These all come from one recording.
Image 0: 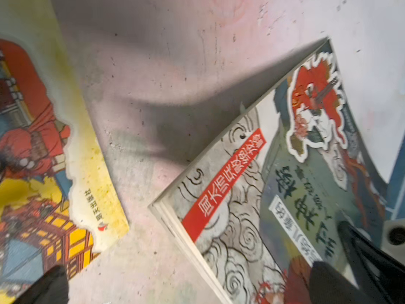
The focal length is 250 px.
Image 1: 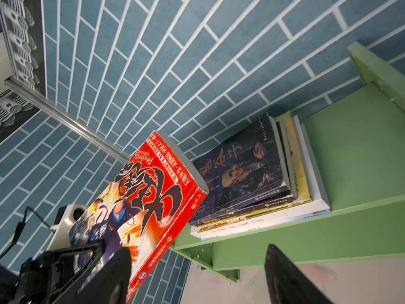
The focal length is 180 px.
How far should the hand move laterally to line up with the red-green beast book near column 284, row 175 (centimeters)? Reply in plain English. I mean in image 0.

6.9 cm to the right, approximately.

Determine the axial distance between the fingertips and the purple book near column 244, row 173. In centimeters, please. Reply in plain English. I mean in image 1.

The purple book near column 244, row 173 is 20.1 cm ahead.

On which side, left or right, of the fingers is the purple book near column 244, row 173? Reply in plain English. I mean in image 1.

Should be right.

